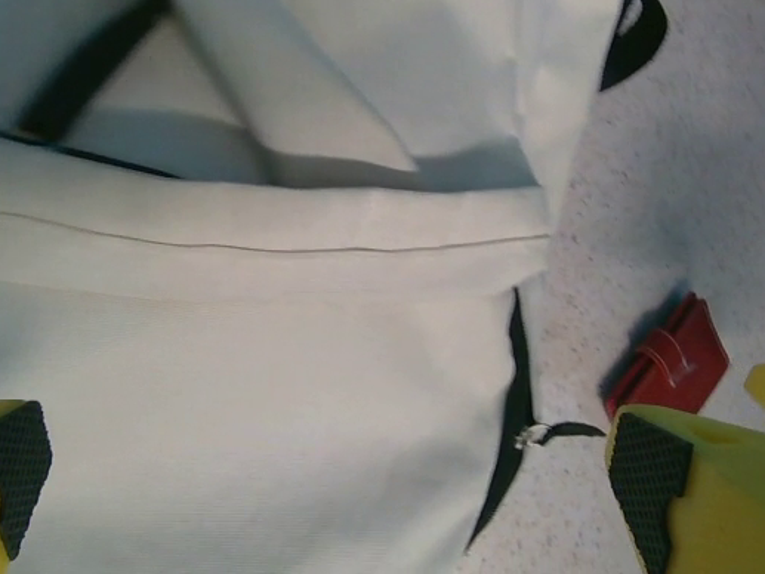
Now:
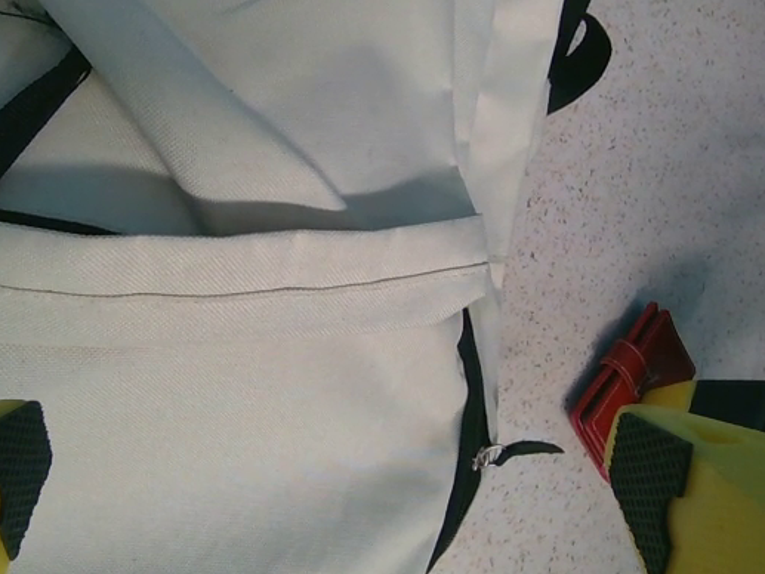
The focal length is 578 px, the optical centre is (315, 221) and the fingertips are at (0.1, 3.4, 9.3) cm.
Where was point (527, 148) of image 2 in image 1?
[581, 125]
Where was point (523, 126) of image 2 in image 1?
[578, 102]
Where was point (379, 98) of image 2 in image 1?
[448, 60]
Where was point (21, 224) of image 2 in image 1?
[100, 161]
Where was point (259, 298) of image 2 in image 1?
[328, 257]
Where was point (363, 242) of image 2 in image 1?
[434, 204]
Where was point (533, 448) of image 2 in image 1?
[575, 430]
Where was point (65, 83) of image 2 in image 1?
[142, 21]
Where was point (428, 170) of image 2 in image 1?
[490, 139]
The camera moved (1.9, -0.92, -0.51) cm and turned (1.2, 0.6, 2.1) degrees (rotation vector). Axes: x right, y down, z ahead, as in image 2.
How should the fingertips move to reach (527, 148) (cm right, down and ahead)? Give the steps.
Same point in image 1: (581, 125)
Lens distortion: small
With the camera's turn undone = (581, 125) rotated by (-1.2, -0.6, -2.1) degrees = (569, 128)
Disparity in x = 569 - 527 = 42 px
Pixels from centre = 569 - 315 = 254 px
Depth = (focal length · move right - pixels from centre · move ahead) / disparity = (578 · 1.9 - 254 · (-0.51)) / 42 = (1098.2 - (-129.54)) / 42 = 1227.74 / 42 = 29.2 cm
Right of the camera = (x - centre x) · depth / focal length = (527 - 315) · 29.2 / 578 = 10.7 cm
Down from the camera = (y - centre y) · depth / focal length = (148 - 221) · 29.2 / 578 = -3.7 cm
From the fingertips = (right, down, depth) - fingertips = (10.7, -3.7, 29.2) - (0.1, 3.4, 9.3) = (10.6, -7.1, 19.9) cm
Would closing now pinch that exact spot? no
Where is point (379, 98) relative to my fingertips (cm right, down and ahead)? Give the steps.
Same point in image 1: (448, 60)
Lens distortion: small
With the camera's turn undone = (448, 60) rotated by (-1.2, -0.6, -2.1) degrees = (435, 69)
Disparity in x = 435 - 379 = 56 px
Pixels from centre = 435 - 315 = 120 px
Depth = (focal length · move right - pixels from centre · move ahead) / disparity = (578 · 1.9 - 120 · (-0.51)) / 56 = (1098.2 - (-61.2)) / 56 = 1159.4 / 56 = 20.7 cm
Right of the camera = (x - centre x) · depth / focal length = (379 - 315) · 20.7 / 578 = 2.3 cm
Down from the camera = (y - centre y) · depth / focal length = (98 - 221) · 20.7 / 578 = -4.4 cm
From the fingertips = (right, down, depth) - fingertips = (2.3, -4.4, 20.7) - (0.1, 3.4, 9.3) = (2.2, -7.8, 11.4) cm
Would closing now pinch that exact spot? no
